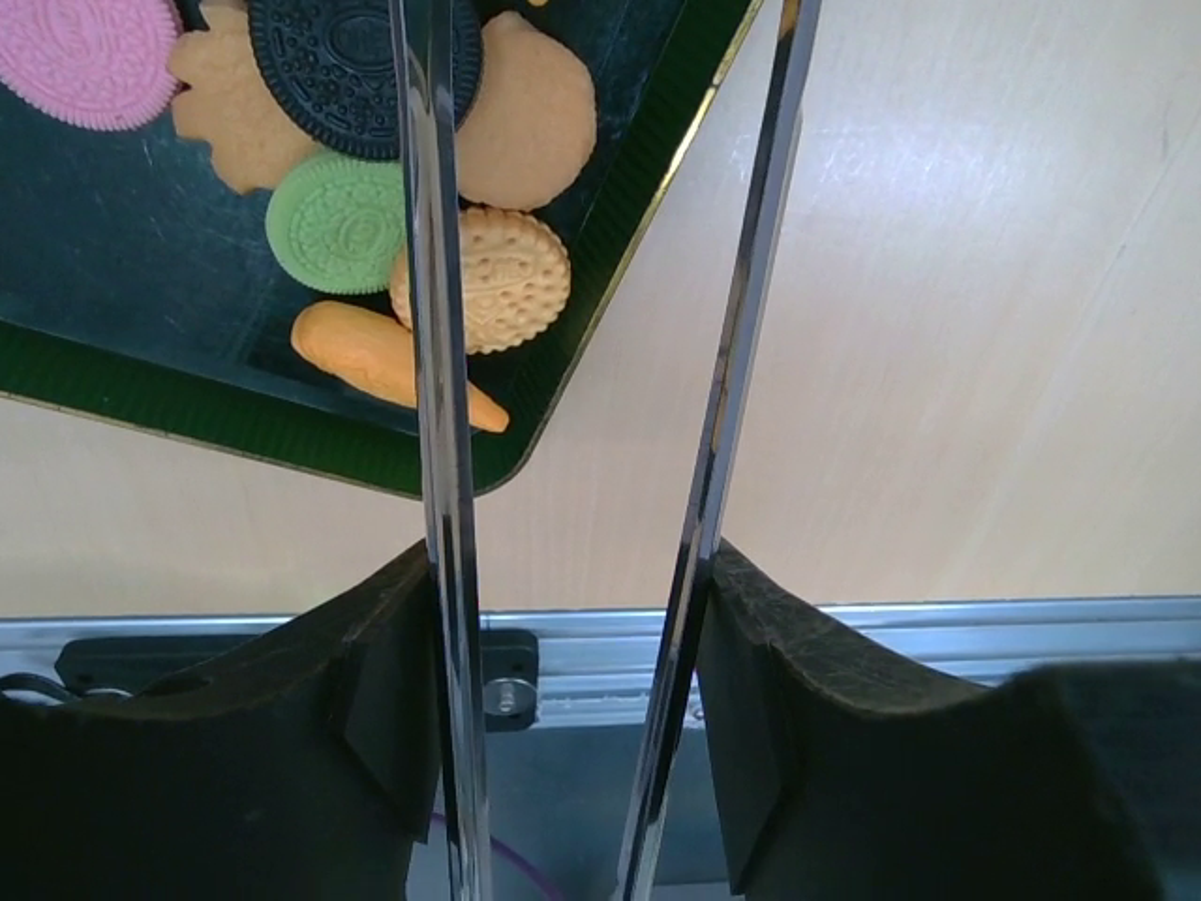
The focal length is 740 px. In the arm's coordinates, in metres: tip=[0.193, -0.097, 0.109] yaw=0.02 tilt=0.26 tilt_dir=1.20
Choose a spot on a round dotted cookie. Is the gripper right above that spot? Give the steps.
Round dotted cookie: at (515, 261)
Going straight down, the gripper lands at: (556, 349)
Offset right in the picture ≈ -0.009 m
Offset up in the picture ≈ 0.029 m
Picture right, in the arm's axes = (cos(yaw), sin(yaw)) = (cos(0.02), sin(0.02)) = (1.000, 0.020)
Picture up, in the arm's axes = (-sin(yaw), cos(yaw)) = (-0.020, 1.000)
Move = offset right · picture right + offset up · picture up = -0.009 · (1.000, 0.020) + 0.029 · (-0.020, 1.000) = (-0.010, 0.029) m
Goal = tip + move = (0.193, -0.097) + (-0.010, 0.029) = (0.183, -0.068) m
Distance to move = √((-0.010)² + 0.029²) = 0.031 m
Lined up (within 0.02 m)? 0.031 ≥ 0.02, so no
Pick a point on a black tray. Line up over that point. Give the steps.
Black tray: at (147, 301)
Going straight down, the gripper lands at: (556, 349)
Offset right in the picture ≈ -0.116 m
Offset up in the picture ≈ 0.014 m
Picture right, in the arm's axes = (cos(yaw), sin(yaw)) = (cos(0.02), sin(0.02)) = (1.000, 0.020)
Picture up, in the arm's axes = (-sin(yaw), cos(yaw)) = (-0.020, 1.000)
Move = offset right · picture right + offset up · picture up = -0.116 · (1.000, 0.020) + 0.014 · (-0.020, 1.000) = (-0.116, 0.012) m
Goal = tip + move = (0.193, -0.097) + (-0.116, 0.012) = (0.077, -0.085) m
Distance to move = √((-0.116)² + 0.012²) = 0.117 m
Already lined up (within 0.02 m)? 0.117 ≥ 0.02, so no
